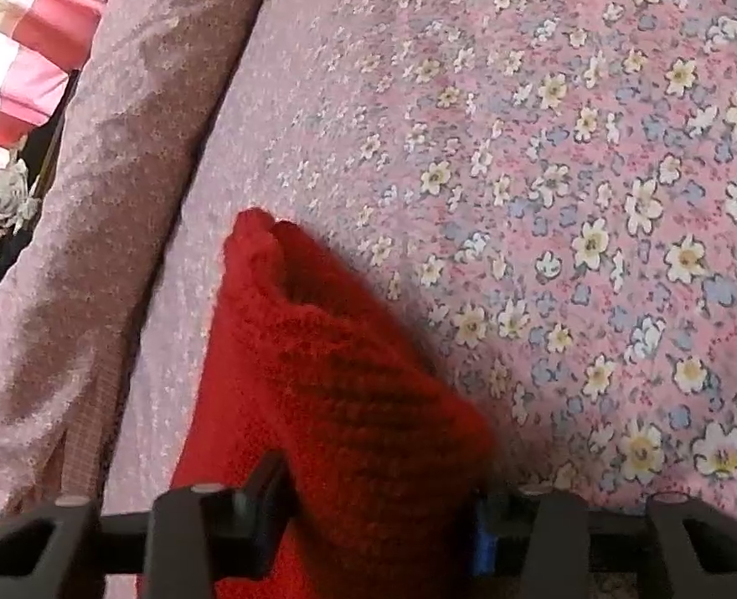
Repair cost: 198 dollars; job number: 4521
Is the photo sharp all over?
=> No, the gripper and the nearby part of the red fabric look blurry.
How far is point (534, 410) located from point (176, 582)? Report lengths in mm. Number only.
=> 97
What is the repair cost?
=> The repair cost is 198 dollars.
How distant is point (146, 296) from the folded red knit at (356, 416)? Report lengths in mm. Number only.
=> 633
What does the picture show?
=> A dark gripper is at a piece of red knitted fabric on a pink floral cloth surface, with more patterned fabric to the left.
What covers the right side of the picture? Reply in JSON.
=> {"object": "pink floral fabric"}
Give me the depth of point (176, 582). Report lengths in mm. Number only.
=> 66
